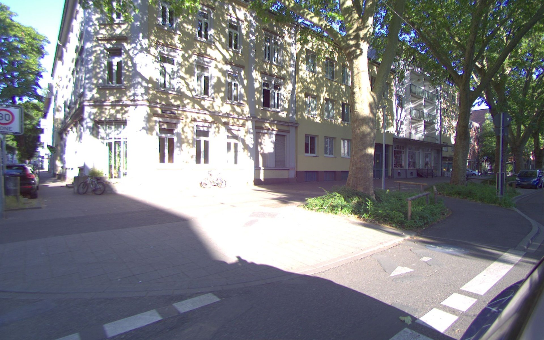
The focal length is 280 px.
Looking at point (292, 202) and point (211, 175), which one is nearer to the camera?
point (292, 202)

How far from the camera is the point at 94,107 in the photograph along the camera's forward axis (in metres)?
15.6

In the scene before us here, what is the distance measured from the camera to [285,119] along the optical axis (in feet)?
73.4

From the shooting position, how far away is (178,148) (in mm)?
16856

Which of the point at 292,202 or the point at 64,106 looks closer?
the point at 292,202

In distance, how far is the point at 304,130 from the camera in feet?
77.5

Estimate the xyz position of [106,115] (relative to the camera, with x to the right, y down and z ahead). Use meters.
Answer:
(-8.90, -2.72, 15.50)

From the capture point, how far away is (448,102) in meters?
46.0

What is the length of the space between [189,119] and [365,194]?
1164cm

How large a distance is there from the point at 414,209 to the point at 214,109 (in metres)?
13.6

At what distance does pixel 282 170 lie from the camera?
22243 millimetres

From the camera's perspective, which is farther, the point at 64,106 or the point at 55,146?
the point at 55,146

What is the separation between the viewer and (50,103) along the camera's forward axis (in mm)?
46728

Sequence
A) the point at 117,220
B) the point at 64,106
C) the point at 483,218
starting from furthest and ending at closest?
the point at 64,106 → the point at 483,218 → the point at 117,220

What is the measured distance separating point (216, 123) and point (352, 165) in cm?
1057

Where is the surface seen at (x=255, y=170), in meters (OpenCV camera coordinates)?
(-0.95, 0.27, 20.42)

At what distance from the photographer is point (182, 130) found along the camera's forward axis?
1695cm

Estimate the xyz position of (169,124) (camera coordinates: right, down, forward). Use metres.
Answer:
(-5.86, -2.42, 16.66)

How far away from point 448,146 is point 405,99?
55.4 feet

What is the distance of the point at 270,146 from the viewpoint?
70.2ft

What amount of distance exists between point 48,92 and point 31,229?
4571 cm

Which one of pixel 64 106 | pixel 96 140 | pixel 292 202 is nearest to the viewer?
pixel 292 202

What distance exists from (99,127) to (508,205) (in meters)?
19.6
